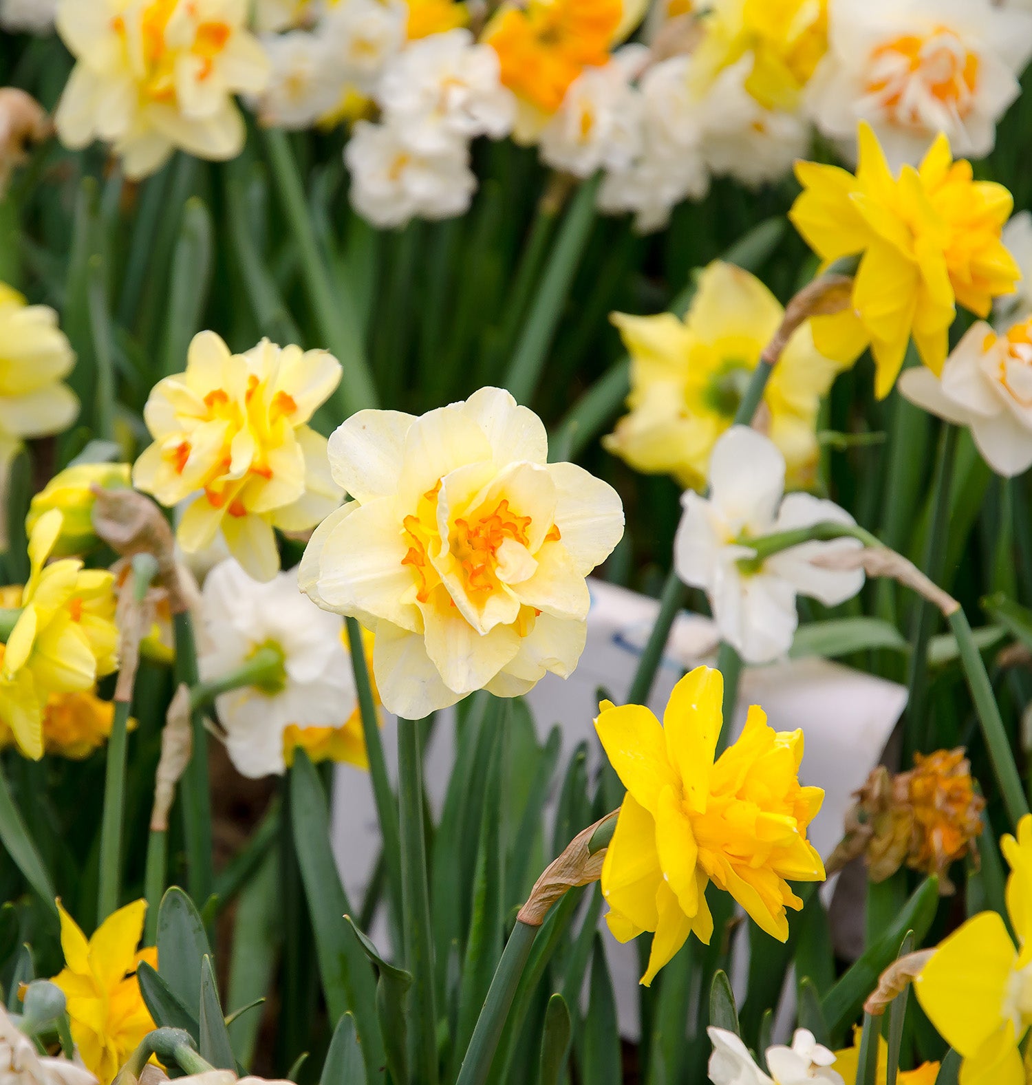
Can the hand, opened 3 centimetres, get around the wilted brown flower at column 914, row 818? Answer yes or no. No.
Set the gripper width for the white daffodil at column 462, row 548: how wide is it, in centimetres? Around 7.9 centimetres.
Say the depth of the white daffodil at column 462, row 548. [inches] Around 17.2 inches.
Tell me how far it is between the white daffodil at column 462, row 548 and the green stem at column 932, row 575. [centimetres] Around 25.8 centimetres.
